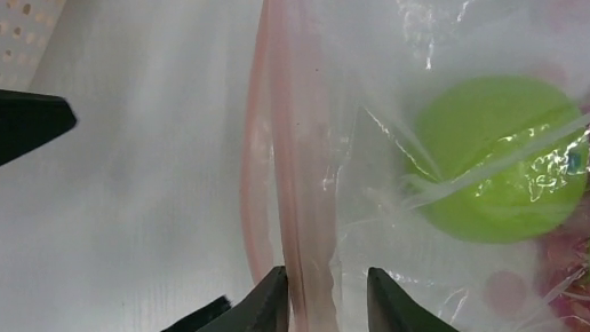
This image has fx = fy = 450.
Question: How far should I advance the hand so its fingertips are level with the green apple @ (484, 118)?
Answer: 104mm.

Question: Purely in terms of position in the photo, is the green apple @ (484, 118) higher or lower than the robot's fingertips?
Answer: Higher.

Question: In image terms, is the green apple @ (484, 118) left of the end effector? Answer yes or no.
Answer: No.

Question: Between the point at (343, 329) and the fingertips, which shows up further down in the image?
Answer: The point at (343, 329).

